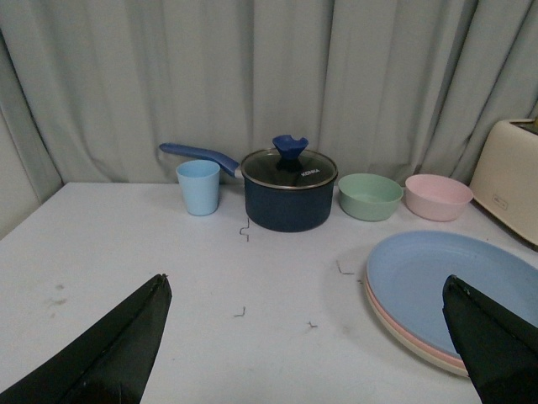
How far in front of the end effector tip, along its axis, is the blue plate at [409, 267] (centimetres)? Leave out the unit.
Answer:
29.7
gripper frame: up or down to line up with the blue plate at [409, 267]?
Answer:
down
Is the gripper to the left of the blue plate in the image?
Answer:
Yep.
